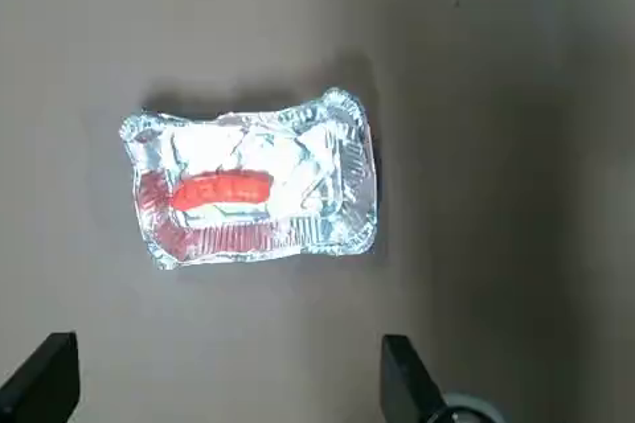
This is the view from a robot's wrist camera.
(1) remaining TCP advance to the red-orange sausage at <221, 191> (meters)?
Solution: Around 0.36 m to go.
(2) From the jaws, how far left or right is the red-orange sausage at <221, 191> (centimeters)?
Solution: My estimate is 4 cm to the left.
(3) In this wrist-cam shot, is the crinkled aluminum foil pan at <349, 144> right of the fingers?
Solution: yes
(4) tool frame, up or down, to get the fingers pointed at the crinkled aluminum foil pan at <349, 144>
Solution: It's up.
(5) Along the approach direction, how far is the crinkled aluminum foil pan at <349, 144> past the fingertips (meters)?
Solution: 0.34 m from the fingertips.
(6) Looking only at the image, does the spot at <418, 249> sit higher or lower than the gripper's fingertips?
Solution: The spot at <418, 249> is higher in the image.
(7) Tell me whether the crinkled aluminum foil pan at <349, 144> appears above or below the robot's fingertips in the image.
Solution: In the image, the crinkled aluminum foil pan at <349, 144> is above the robot's fingertips.
